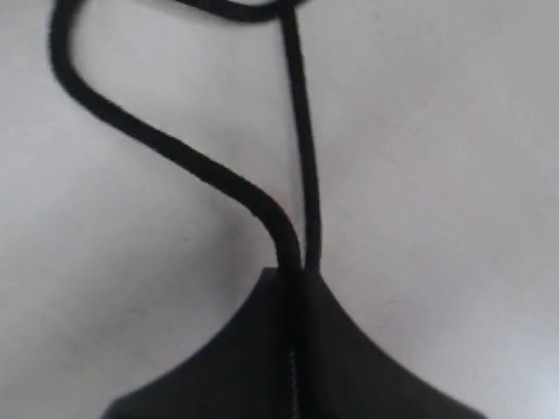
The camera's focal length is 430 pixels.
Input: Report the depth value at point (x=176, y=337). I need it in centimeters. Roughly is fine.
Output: The depth is 16 cm.
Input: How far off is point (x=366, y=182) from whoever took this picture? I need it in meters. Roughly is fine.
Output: That's 0.18 m.
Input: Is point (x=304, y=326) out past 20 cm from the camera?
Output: No
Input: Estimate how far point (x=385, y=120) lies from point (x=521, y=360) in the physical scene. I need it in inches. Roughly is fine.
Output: I'd say 5 in.
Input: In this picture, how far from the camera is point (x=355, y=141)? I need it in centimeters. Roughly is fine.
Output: The camera is 18 cm from point (x=355, y=141).
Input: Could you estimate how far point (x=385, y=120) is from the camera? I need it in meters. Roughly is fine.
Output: Maybe 0.18 m.
